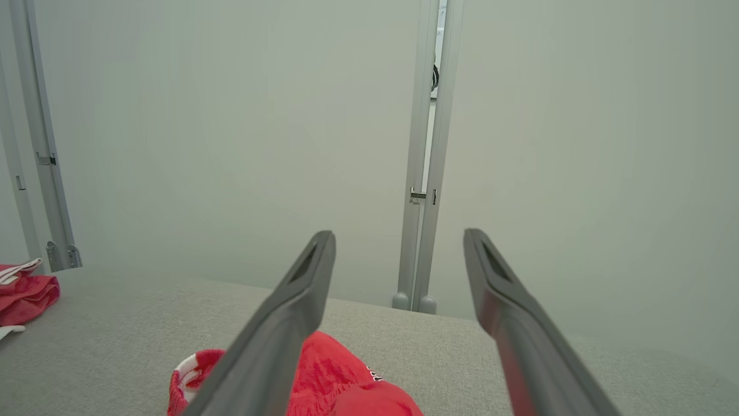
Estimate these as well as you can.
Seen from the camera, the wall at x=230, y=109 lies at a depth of 765 millimeters.
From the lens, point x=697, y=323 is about 608 millimeters away.
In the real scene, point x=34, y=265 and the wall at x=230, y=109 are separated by 467 millimeters, point to point.
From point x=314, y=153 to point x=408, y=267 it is 341 millimeters.
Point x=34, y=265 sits 431 millimeters from the camera.
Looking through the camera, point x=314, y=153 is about 743 millimeters away.
